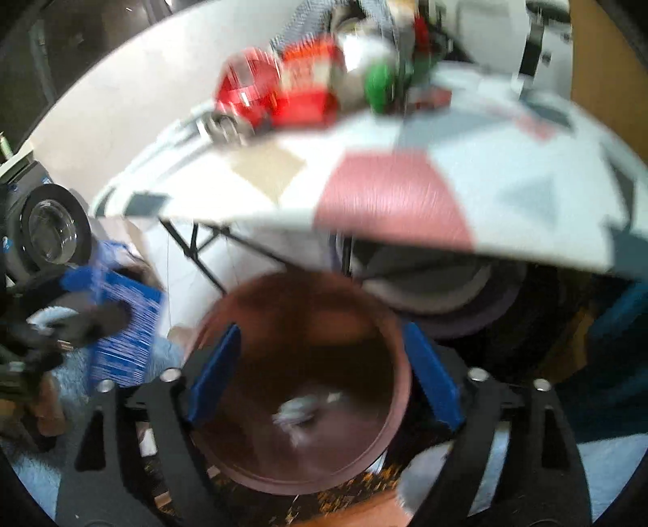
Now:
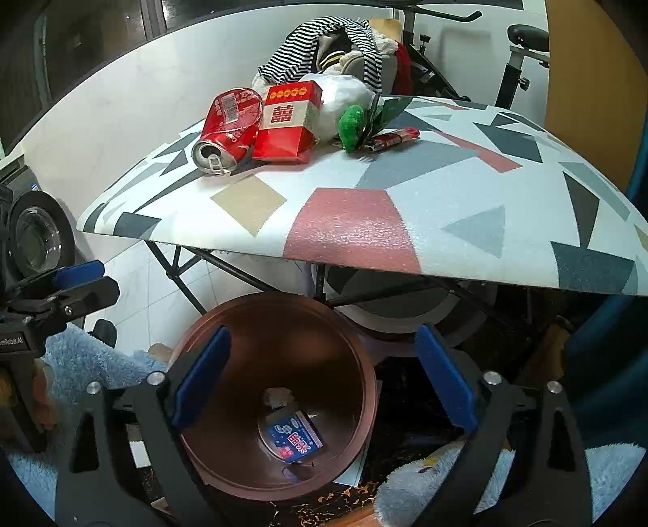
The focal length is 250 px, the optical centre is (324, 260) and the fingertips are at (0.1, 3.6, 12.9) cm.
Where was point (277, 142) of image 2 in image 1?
[298, 107]
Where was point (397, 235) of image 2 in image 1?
[444, 203]
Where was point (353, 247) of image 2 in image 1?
[395, 217]
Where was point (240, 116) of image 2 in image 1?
[255, 82]
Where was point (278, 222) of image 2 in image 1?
[304, 192]
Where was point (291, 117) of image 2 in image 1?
[312, 79]
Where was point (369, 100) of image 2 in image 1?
[395, 59]
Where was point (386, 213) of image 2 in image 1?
[430, 179]
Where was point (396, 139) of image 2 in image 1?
[428, 102]
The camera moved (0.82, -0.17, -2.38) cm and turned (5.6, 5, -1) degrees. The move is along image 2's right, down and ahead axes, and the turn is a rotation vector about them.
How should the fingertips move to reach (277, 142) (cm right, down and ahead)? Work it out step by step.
Match in image 1: (298, 107)
Lens distortion: too large to triangulate
Depth by eye ≈ 22.4 cm
Right of the camera ≈ -4.6 cm
Down from the camera ≈ -11.6 cm
From the fingertips = (right, down, depth) - fingertips = (-4.6, -11.6, 22.4) - (0.1, 3.6, 12.9) = (-4.7, -15.2, 9.5) cm
Is that point where the fingertips would close? no
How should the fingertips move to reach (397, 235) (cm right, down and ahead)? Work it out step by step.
Match in image 1: (444, 203)
Lens distortion: too large to triangulate
Depth by eye ≈ 14.8 cm
Right of the camera ≈ 4.5 cm
Down from the camera ≈ -1.5 cm
From the fingertips = (right, down, depth) - fingertips = (4.5, -1.5, 14.8) - (0.1, 3.6, 12.9) = (4.4, -5.1, 1.9) cm
Is that point where the fingertips would close? no
